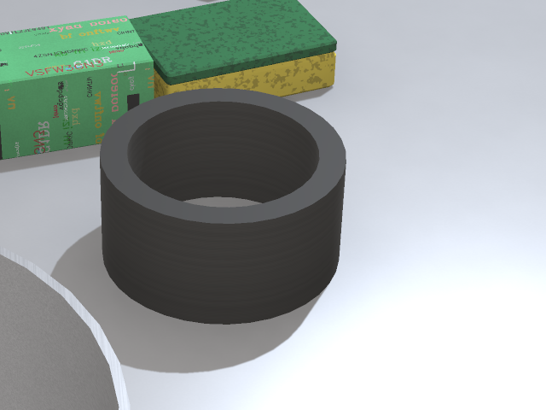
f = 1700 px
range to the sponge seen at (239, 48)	783 mm.
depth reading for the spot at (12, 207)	717 mm.
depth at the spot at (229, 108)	703 mm.
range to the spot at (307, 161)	692 mm.
